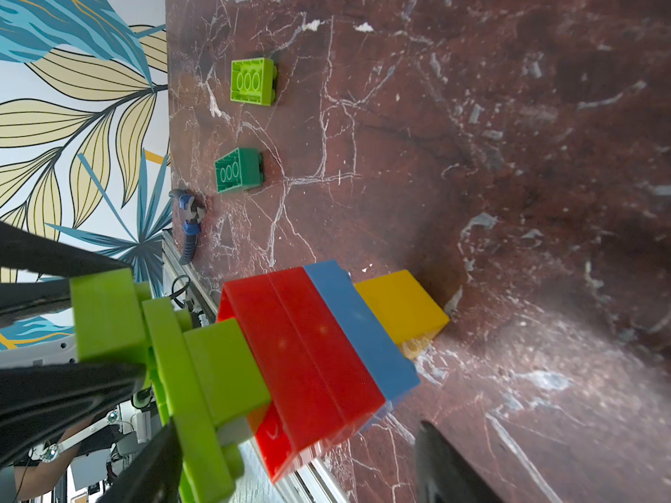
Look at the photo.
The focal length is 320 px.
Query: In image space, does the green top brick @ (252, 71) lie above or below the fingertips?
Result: above
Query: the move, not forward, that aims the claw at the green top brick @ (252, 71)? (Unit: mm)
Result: 41 to the left, 97 up
